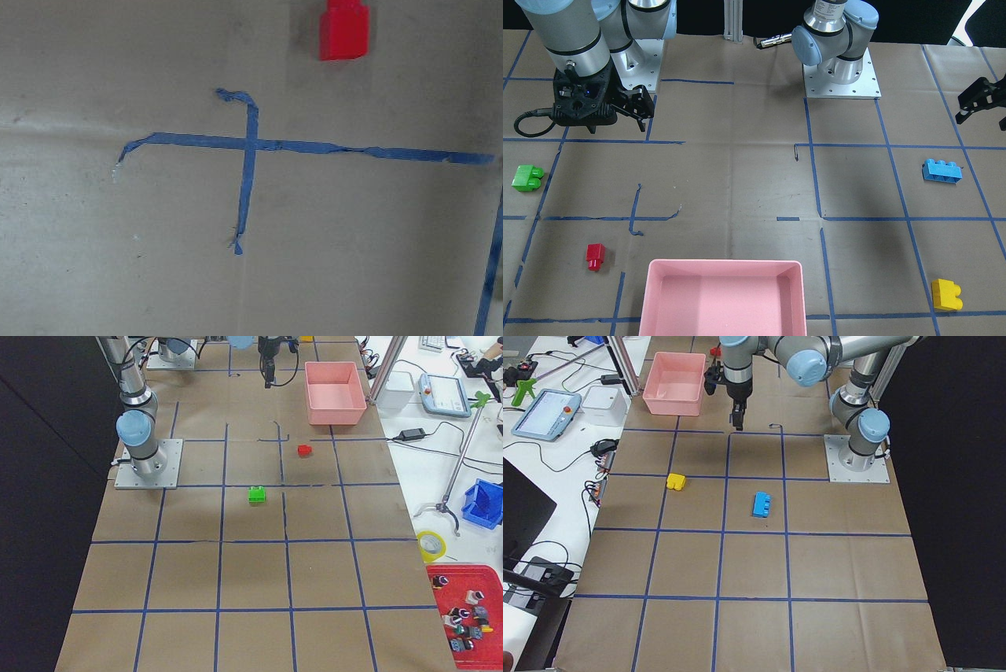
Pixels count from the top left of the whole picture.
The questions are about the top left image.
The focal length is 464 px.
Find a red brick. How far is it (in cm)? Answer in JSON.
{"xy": [342, 22], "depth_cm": 37.0}
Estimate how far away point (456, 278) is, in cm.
44.2
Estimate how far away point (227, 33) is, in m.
0.40
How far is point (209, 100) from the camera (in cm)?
40.9
